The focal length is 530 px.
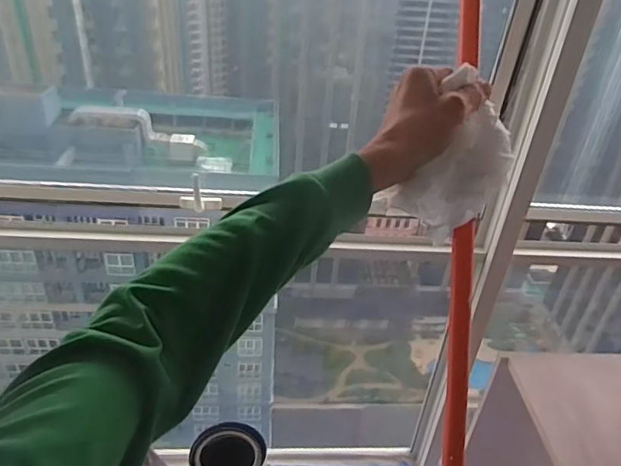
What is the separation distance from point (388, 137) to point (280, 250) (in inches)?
5.45

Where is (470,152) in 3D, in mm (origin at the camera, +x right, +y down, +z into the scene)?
(144, -71, 476)

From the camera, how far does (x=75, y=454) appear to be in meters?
0.264

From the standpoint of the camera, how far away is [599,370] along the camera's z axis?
1250mm

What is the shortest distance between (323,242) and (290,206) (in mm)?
42

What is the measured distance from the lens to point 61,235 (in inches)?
63.44

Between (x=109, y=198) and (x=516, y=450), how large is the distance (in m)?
1.639

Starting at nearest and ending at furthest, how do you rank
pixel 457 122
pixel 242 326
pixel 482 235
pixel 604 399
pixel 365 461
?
pixel 242 326, pixel 457 122, pixel 604 399, pixel 482 235, pixel 365 461

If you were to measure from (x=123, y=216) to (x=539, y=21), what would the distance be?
1515mm

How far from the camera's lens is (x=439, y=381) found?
1.639m

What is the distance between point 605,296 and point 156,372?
189.9 centimetres

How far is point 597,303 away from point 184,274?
188.8 cm

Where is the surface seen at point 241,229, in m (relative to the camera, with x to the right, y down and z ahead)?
(-0.052, -0.002, 0.406)

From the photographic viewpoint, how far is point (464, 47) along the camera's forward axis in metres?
0.514

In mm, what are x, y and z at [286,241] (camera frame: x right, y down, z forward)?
(-18, 8, 406)

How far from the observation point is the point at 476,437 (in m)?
1.767

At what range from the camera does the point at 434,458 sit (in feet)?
5.810

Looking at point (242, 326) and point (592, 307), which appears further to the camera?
point (592, 307)

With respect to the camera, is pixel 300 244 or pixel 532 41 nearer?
pixel 300 244

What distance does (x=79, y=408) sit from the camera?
28.4 cm

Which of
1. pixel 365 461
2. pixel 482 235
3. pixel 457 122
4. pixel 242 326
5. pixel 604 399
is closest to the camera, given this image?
pixel 242 326

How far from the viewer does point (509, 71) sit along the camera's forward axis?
124.8cm

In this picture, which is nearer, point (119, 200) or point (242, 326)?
point (242, 326)
